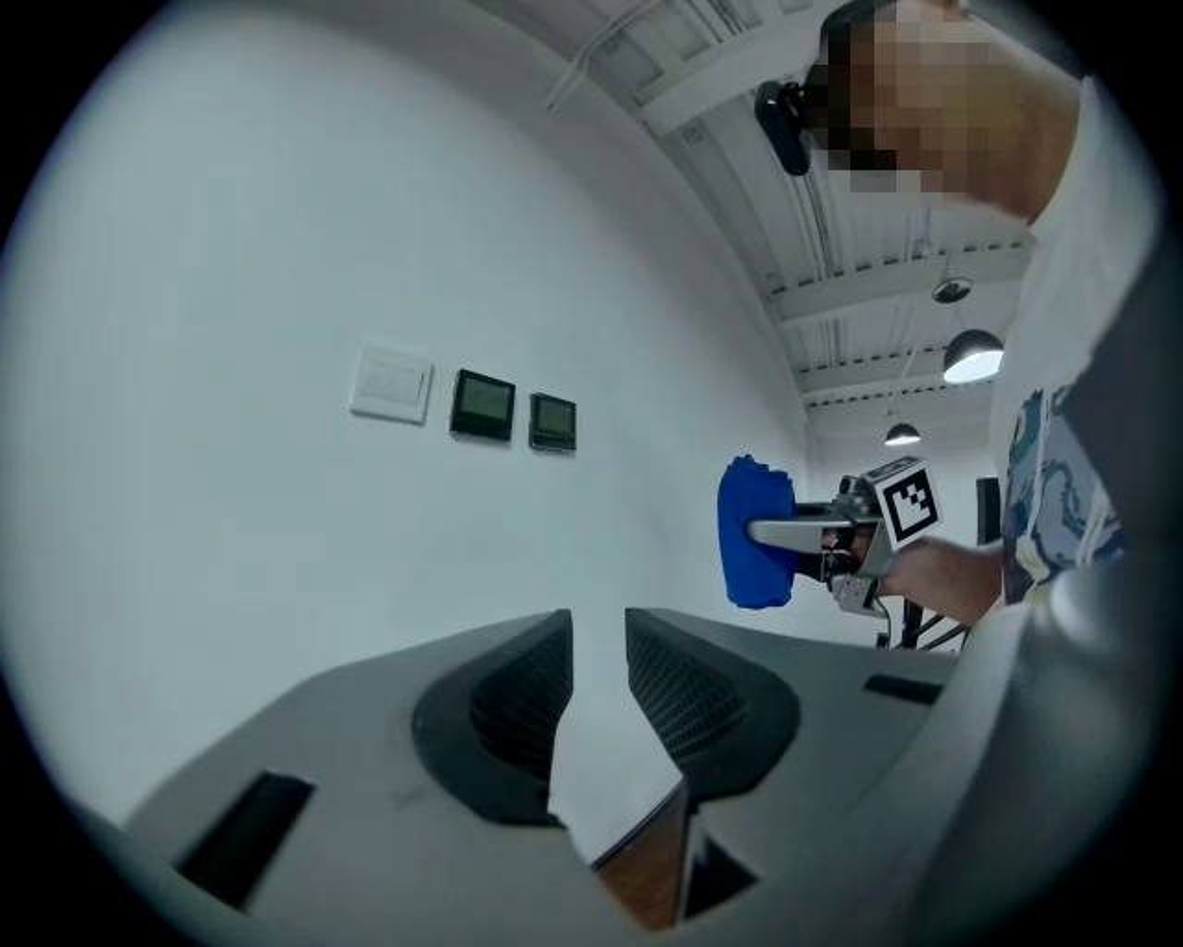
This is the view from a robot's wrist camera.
**Which is the closer of the two, the cloth at column 747, row 572 or the panels at column 485, row 404?
1) the cloth 2) the panels**
1

**Width of the panels at column 485, row 404 please.
1) 3 cm 2) 9 cm 3) 2 cm 4) 5 cm**
2

**How far off is the panels at column 485, row 404 from the cloth at column 747, row 572?
1) 21 cm 2) 11 cm 3) 39 cm**
3

